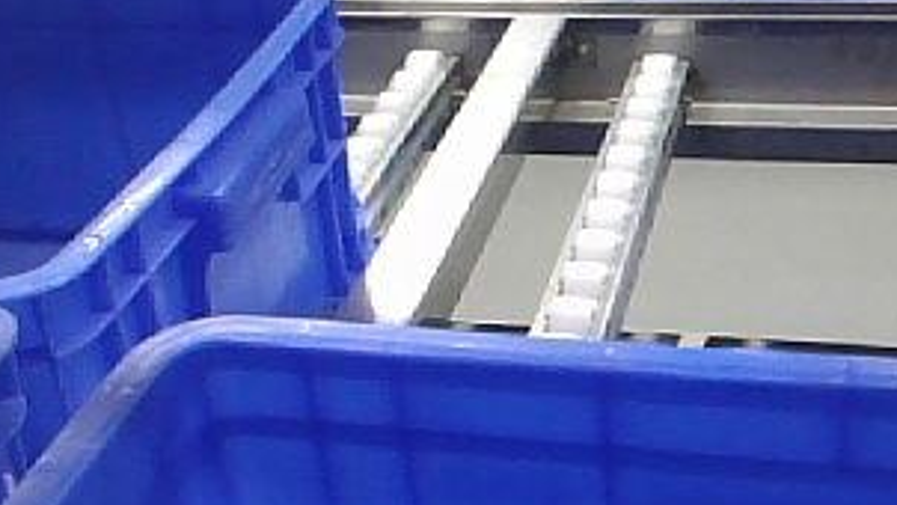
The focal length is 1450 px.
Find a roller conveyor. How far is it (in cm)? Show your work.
Location: (607, 191)
Opposite edges: (589, 180), (659, 207)
Span in pixels = sqrt((659 - 589)^2 + (207 - 180)^2) = 75 px
True span: about 4.4 cm
Depth = focal length * true span / span in pixels = 1450 * 4.4 / 75 = 85.1 cm
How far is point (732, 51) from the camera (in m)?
0.988
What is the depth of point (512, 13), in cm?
101.3
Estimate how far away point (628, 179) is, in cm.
85.5
